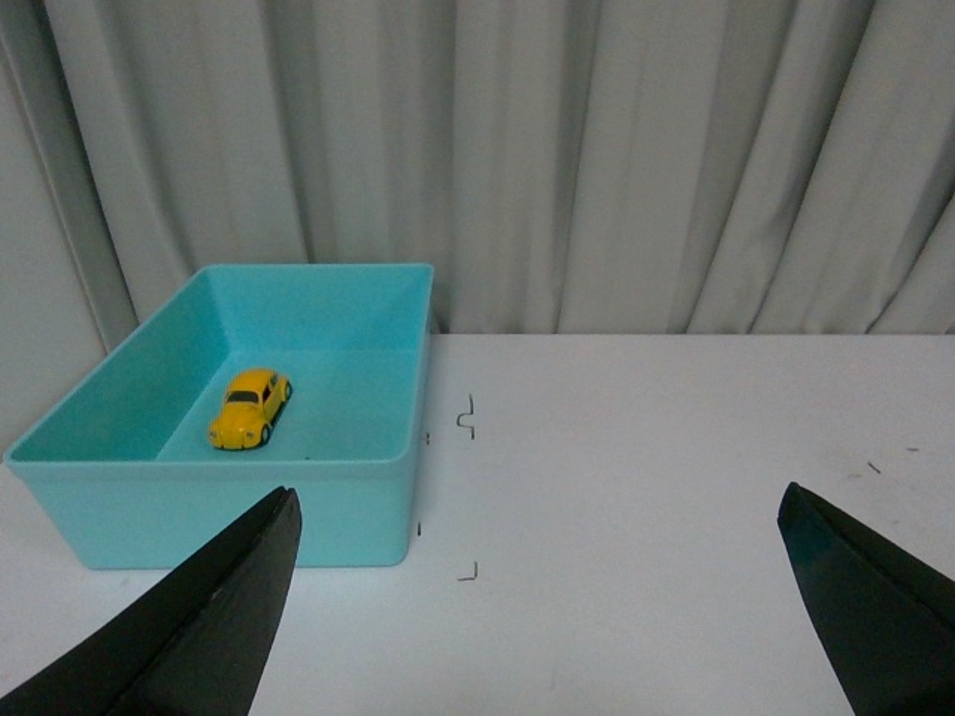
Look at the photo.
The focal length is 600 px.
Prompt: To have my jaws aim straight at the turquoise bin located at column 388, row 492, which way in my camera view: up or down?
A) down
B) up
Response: A

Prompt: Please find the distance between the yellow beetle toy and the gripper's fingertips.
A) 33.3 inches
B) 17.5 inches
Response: B

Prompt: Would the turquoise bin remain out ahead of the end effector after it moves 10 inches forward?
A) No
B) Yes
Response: A

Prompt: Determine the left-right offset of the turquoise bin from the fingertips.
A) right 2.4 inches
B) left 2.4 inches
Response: B

